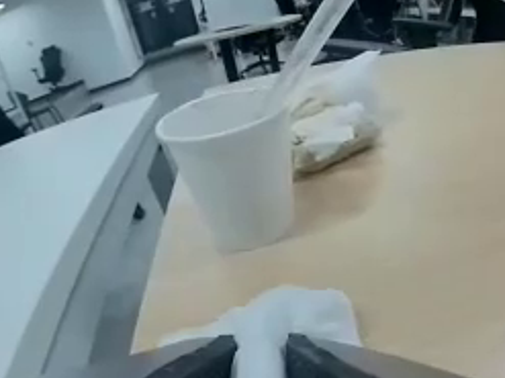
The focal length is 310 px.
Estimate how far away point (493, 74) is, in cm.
33.8
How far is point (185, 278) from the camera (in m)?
0.163
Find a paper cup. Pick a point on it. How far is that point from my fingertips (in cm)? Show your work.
Where the fingertips would meet: at (241, 335), depth: about 10.7 cm
Paper cup: at (230, 154), depth: about 13.4 cm
Forward = object depth - fingertip depth = 13.4 - 10.7 = 2.7 cm
Right of the fingertips: about -0.6 cm
Down from the fingertips: about -6.9 cm
Total distance = sqrt(forward^2 + right^2 + down^2) = sqrt(2.7^2 + (-0.6)^2 + (-6.9)^2) = 7.4 cm
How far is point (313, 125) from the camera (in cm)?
23.3
